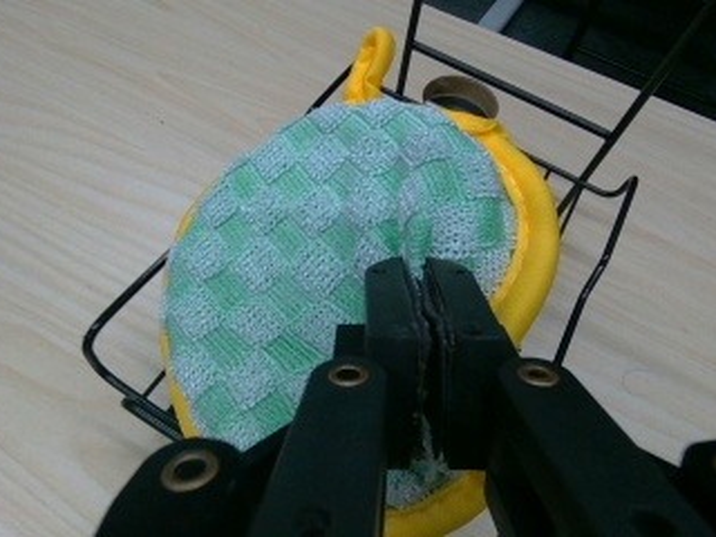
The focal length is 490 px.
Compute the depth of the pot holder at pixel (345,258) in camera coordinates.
0.118 m.

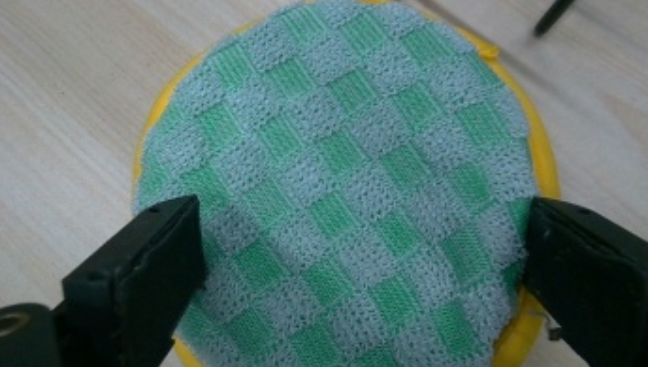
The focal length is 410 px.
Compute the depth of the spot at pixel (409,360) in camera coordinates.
0.092 m.

